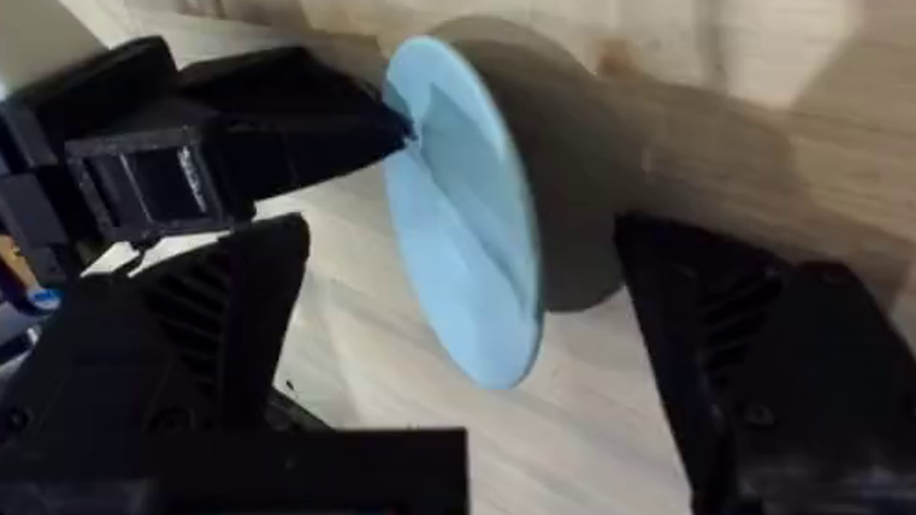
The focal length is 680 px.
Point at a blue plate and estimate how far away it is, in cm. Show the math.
Location: (458, 196)
Endpoints: (421, 38), (504, 386)
Apparent span = √((504 - 421)² + (386 - 38)²) = 358 px
Actual span ≈ 10.7 cm
Distance from the camera = focal length · actual span / apparent span = 680 · 10.7 / 358 = 20.3 cm
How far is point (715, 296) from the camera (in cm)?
16.0
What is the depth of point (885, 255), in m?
0.16
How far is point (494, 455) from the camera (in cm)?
32.9
